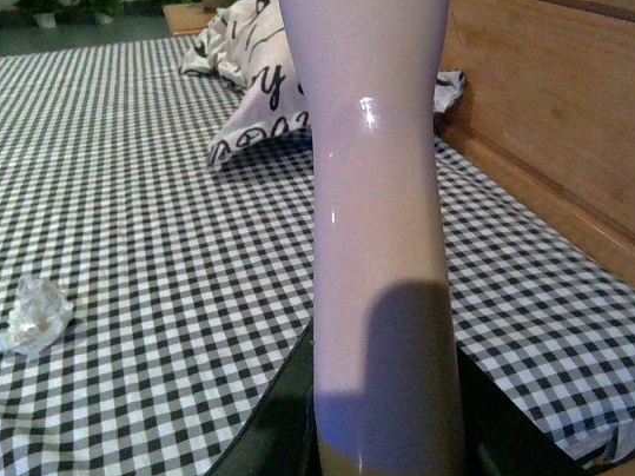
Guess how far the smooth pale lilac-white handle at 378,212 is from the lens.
78 mm
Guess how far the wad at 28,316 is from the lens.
473 mm
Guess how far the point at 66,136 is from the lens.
867 mm
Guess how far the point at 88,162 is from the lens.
783 mm
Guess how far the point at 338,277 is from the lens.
77 mm
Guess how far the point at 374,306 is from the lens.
72 mm
